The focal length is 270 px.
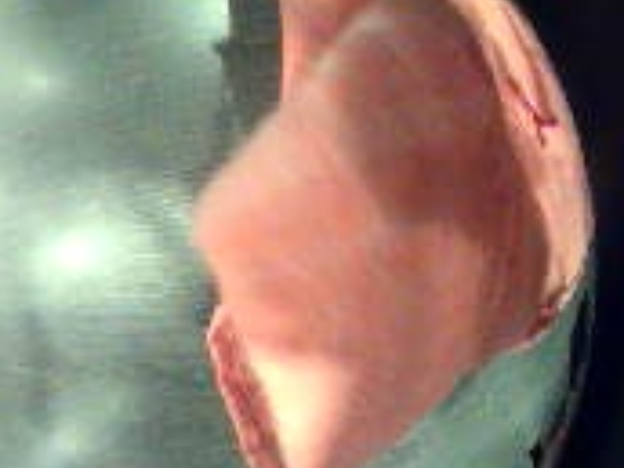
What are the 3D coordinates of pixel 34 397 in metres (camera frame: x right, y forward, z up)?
(-0.132, 0.076, -0.094)

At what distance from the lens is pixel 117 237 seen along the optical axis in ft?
0.262

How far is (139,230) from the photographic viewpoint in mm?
82

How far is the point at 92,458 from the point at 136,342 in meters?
0.100

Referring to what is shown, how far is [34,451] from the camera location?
0.080m

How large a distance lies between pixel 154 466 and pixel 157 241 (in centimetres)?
12.8

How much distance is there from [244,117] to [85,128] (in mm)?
57

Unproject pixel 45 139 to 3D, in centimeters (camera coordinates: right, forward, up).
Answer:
(-9.0, 6.6, 4.2)

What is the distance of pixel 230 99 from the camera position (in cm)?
8.6

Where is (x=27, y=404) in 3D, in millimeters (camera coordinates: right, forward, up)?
(-140, 75, -103)

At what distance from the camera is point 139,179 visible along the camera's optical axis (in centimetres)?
8.0

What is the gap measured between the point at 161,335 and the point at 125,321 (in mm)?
16

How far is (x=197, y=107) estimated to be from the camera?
0.272 ft

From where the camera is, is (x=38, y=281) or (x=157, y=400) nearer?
(x=38, y=281)

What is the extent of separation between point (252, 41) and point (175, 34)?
0.026 metres

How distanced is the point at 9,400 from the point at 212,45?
0.217 meters

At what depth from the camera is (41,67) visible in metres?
0.061

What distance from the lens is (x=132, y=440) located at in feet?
0.315

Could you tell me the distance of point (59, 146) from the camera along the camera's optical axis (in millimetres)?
68
